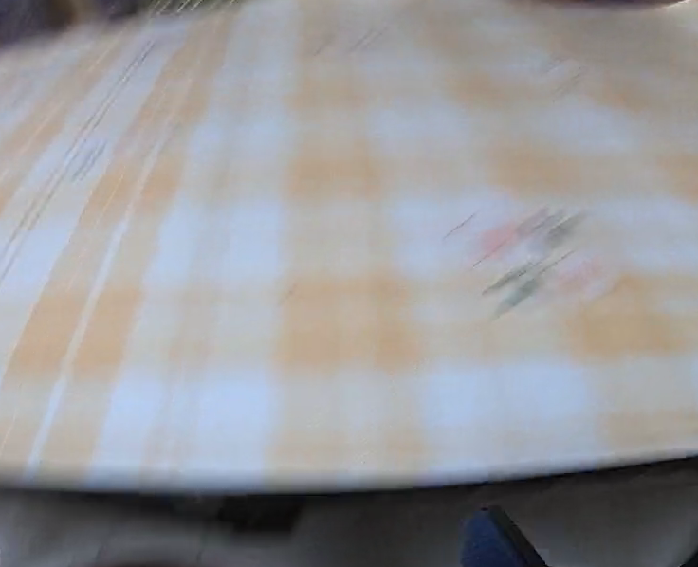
The nearer to the camera, of point (x=345, y=410) and point (x=358, y=145), is point (x=345, y=410).
Measured from the camera, the farther of point (x=281, y=57) and point (x=581, y=415) is point (x=281, y=57).
Between point (x=146, y=190) and point (x=272, y=297), the one that comes first in depth is point (x=272, y=297).
In camera coordinates, point (x=73, y=113) has a depth of 38.8 centimeters.
